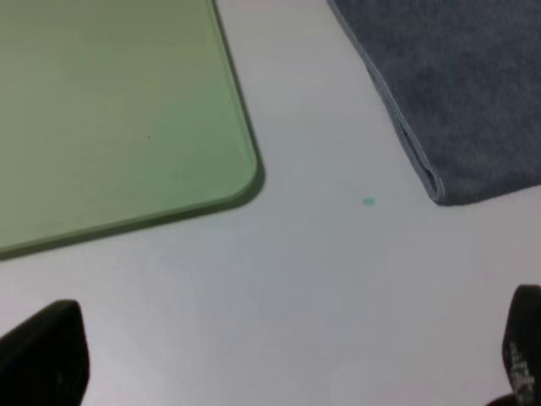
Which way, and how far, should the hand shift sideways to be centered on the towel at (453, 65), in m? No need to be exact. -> 0.16 to the right
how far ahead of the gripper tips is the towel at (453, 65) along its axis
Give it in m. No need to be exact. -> 0.39
